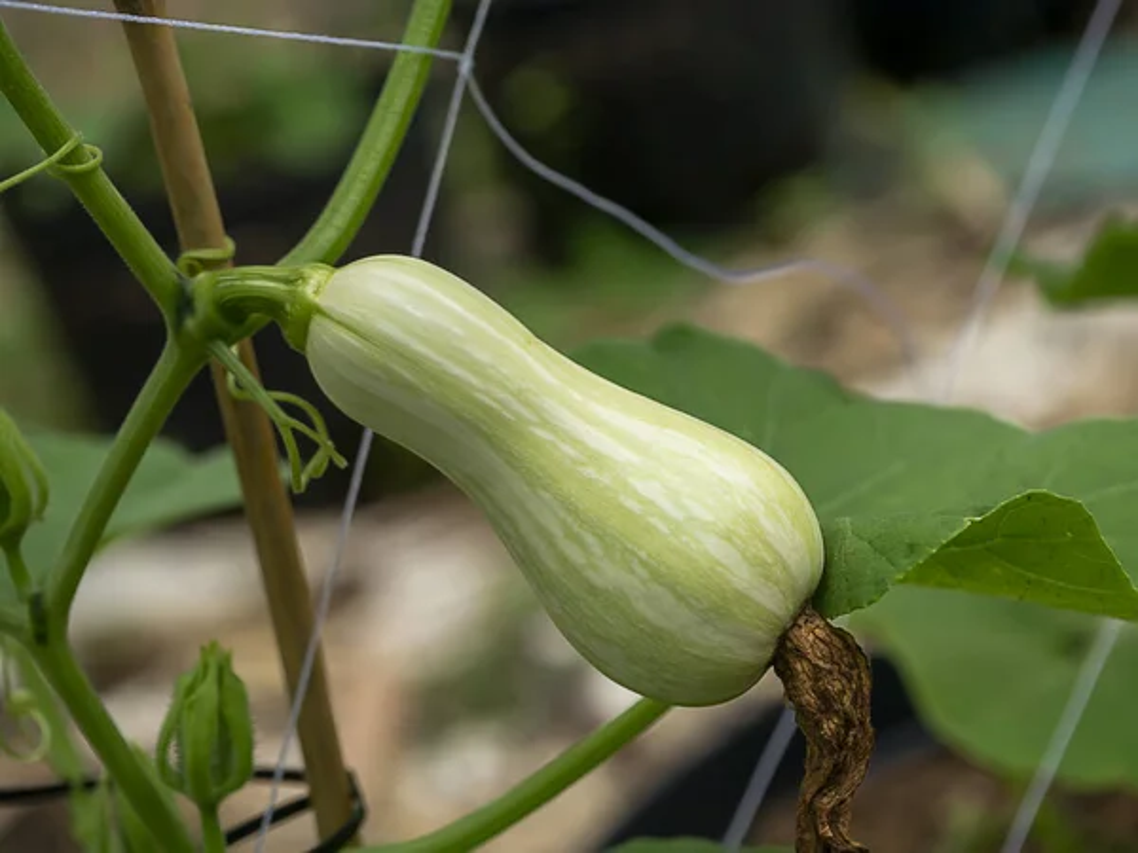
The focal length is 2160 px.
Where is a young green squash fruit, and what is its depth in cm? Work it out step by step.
Location: (577, 480)
Endpoints: (315, 275), (778, 635)
Apparent span = √((778 − 315)² + (635 − 275)²) = 586 px
Actual span ≈ 11.4 cm
Distance from the camera = focal length × actual span ÷ apparent span = 2160 × 11.4 ÷ 586 = 42.0 cm
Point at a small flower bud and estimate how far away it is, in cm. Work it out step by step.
Location: (207, 732)
Endpoints: (201, 810), (215, 643)
Apparent span = √((215 − 201)² + (810 − 643)²) = 168 px
Actual span ≈ 3.7 cm
Distance from the camera = focal length × actual span ÷ apparent span = 2160 × 3.7 ÷ 168 = 47.6 cm
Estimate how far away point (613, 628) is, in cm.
41.4
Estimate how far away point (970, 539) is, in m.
0.43
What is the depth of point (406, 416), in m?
0.43
